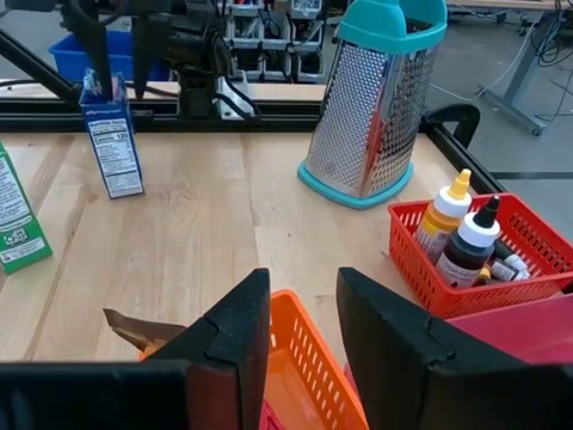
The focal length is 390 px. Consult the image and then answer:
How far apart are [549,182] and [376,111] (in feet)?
7.469

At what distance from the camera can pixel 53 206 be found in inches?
16.42

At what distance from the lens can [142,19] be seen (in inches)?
14.38

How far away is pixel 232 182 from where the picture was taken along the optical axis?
0.486 m

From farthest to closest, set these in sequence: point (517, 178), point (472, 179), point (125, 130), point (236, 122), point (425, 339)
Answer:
point (517, 178) > point (236, 122) > point (472, 179) > point (125, 130) > point (425, 339)

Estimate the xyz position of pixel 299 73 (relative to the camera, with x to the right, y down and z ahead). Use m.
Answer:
(0.065, -0.779, 2.139)

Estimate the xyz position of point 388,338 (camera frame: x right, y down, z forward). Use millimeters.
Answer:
(19, 23, 72)

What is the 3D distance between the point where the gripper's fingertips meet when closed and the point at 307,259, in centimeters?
29.1

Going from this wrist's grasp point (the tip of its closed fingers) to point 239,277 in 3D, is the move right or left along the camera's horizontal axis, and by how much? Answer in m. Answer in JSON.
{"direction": "left", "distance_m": 0.050}

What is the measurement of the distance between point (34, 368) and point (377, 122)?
16.47 inches

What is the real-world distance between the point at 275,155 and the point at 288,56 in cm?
172.6

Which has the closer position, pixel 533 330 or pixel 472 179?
pixel 533 330

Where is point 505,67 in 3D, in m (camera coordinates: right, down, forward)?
(1.895, -1.282, 3.456)

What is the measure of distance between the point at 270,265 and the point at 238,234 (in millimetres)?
55

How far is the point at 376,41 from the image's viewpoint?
0.372 m

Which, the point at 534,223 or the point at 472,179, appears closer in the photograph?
the point at 534,223

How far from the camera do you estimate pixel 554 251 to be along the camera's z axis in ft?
1.242

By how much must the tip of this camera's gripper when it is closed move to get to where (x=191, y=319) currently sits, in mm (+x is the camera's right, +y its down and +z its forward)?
(-87, 71, 219)

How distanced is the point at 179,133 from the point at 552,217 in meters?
2.040

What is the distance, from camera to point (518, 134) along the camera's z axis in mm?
2637

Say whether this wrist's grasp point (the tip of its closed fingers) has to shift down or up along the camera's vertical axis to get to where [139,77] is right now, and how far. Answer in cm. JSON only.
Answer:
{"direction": "up", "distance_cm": 16.1}

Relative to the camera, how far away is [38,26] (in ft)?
10.027

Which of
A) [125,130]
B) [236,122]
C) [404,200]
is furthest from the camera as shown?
[236,122]

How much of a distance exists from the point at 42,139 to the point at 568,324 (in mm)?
635

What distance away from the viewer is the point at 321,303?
359 mm

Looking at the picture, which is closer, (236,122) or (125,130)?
(125,130)

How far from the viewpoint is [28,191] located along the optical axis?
0.430m
